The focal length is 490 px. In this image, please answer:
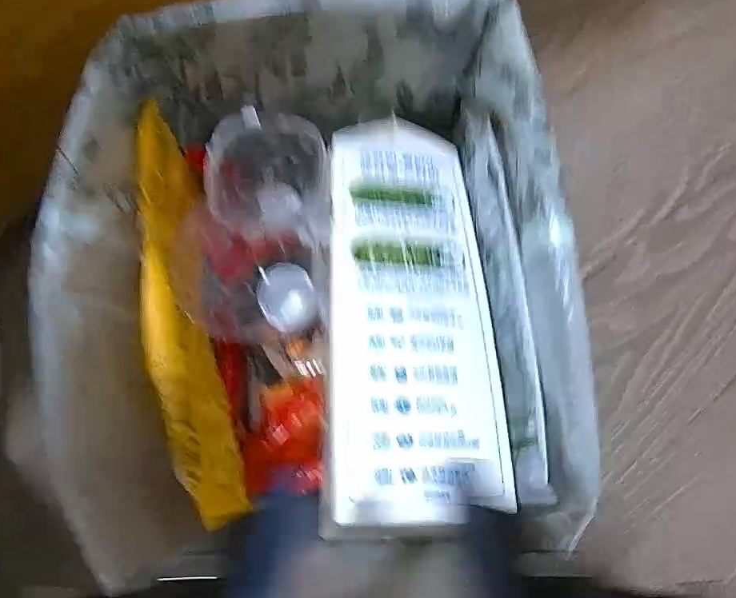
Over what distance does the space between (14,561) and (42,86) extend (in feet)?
1.299

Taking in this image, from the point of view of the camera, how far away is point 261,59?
21.7 cm

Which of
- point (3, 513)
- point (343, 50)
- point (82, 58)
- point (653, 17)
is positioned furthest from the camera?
point (653, 17)

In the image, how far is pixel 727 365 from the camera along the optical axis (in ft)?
0.953

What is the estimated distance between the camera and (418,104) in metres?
0.239

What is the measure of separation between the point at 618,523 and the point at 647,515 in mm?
23

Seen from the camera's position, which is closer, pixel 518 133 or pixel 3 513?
pixel 518 133

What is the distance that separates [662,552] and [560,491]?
0.218m

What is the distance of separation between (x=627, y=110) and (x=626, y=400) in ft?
0.803

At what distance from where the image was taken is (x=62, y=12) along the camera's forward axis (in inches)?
8.79

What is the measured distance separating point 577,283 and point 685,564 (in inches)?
10.59

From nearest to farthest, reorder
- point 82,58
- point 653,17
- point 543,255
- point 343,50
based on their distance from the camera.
point 543,255, point 343,50, point 82,58, point 653,17

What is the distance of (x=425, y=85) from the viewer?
0.226 meters

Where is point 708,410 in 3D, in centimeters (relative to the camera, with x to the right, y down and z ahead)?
(24.4, 7.4, 28.4)

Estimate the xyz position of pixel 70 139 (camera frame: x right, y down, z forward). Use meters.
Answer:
(-0.131, -0.074, 0.181)

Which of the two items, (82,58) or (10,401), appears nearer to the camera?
(82,58)

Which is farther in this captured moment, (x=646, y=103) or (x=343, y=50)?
(x=646, y=103)

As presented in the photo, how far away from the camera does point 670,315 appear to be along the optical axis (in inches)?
12.09

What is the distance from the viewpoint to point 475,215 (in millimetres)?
210

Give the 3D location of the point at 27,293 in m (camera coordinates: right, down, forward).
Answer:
(-0.309, -0.013, 0.369)

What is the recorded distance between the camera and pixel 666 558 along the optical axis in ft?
0.851

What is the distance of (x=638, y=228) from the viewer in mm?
328

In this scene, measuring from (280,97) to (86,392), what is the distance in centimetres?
17.4
